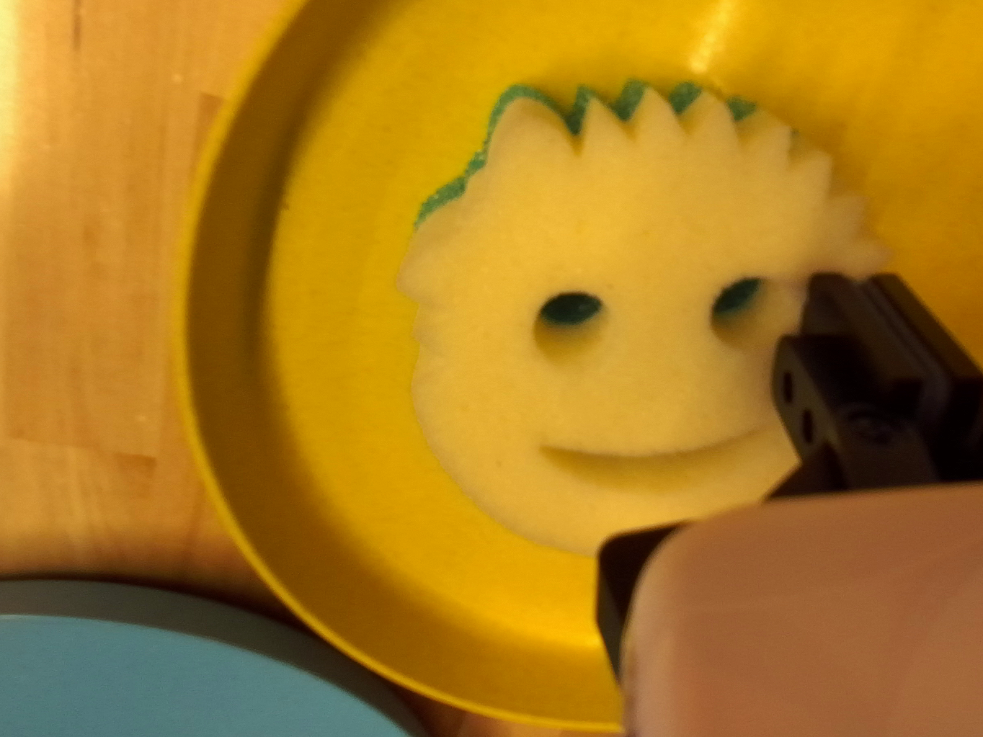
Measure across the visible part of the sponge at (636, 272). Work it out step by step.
Physical span ≈ 10.1 cm
Edge pixels: (526, 538), (711, 92)
Span in the image = √((711 − 526)² + (538 − 92)²) = 483 px
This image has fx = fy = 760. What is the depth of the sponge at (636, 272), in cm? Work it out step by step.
Distance from the camera = focal length × physical span ÷ span in the image = 760 × 10.1 ÷ 483 = 15.9 cm
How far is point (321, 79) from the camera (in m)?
0.155
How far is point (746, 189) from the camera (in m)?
0.144
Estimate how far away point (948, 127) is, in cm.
18.0
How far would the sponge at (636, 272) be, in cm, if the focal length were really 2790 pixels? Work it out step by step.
Distance from the camera = focal length × physical span ÷ span in the image = 2790 × 10.1 ÷ 483 = 58.3 cm
